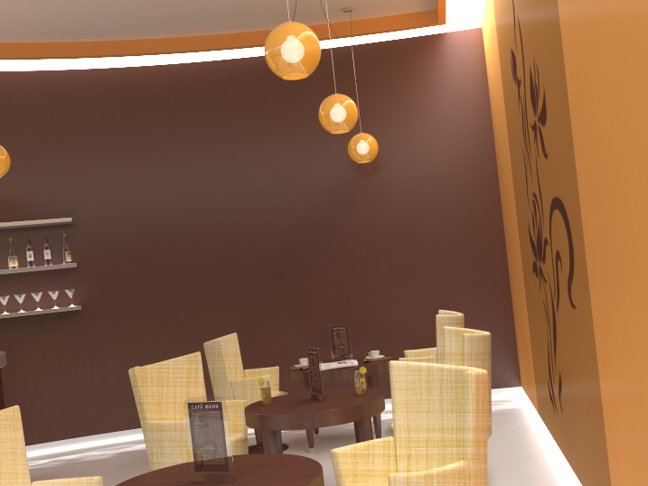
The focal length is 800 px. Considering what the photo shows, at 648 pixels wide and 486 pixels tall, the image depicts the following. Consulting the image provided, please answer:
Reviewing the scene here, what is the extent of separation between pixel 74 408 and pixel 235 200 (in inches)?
104

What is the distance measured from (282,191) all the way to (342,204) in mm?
646

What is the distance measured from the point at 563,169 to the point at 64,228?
5643mm

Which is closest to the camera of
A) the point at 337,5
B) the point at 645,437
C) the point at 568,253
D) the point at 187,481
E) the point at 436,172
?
the point at 645,437

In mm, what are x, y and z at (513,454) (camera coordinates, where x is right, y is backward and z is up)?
(1379, -5741, -1539)

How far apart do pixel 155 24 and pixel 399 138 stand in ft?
8.70

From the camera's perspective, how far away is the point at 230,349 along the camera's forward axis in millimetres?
7201

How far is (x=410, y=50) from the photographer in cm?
834

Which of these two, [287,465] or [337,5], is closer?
[287,465]

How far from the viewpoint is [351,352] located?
686 centimetres

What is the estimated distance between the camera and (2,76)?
806cm

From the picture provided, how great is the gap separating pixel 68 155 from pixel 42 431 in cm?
276

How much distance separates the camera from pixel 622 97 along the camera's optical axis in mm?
2604

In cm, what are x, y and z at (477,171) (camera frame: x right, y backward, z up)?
(158, -821, 74)

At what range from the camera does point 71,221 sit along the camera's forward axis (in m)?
7.97

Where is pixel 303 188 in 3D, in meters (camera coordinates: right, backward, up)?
(-0.22, -8.39, 0.57)

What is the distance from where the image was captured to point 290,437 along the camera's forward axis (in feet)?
24.0

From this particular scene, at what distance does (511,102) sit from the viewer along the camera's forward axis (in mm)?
6077

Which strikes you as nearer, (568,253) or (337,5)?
(568,253)

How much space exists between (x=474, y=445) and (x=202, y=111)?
6.07 meters

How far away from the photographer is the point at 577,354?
415 cm

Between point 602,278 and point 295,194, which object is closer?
point 602,278

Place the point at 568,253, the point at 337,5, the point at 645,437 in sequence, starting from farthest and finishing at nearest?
the point at 337,5 > the point at 568,253 > the point at 645,437
